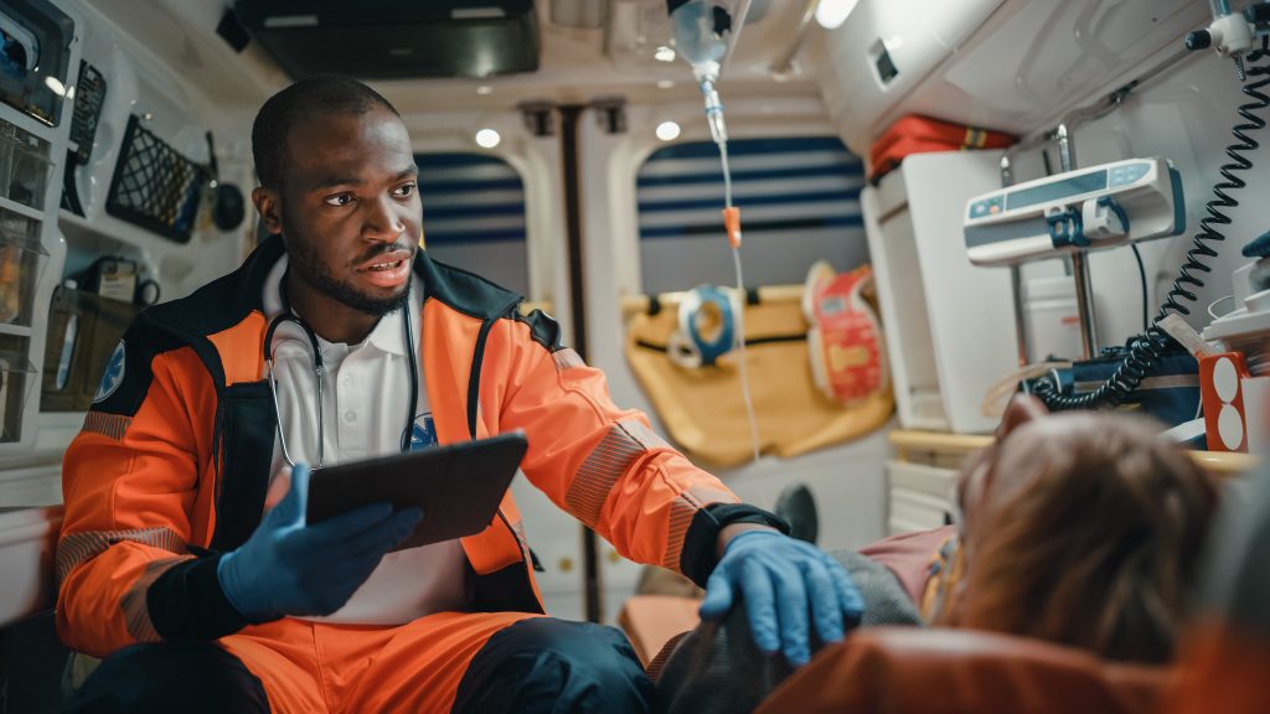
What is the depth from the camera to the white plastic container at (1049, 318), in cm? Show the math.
Edges: (1048, 277), (1055, 359)
Real size parallel to the image plane: about 23.9 cm
Size in the image = sqrt((1055 - 1048)^2 + (359 - 277)^2) = 82 px
Focal length: about 800 px
Depth = focal length * real size / size in the image = 800 * 23.9 / 82 = 233.2 cm
